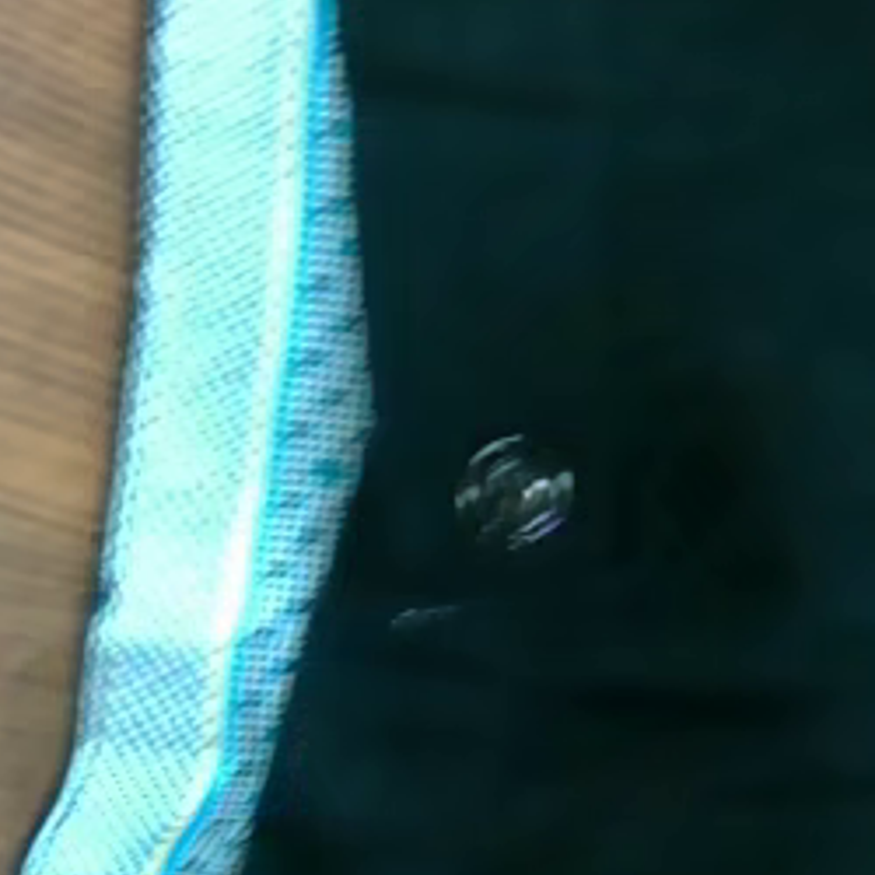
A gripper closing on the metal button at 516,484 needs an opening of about 1.7 cm.
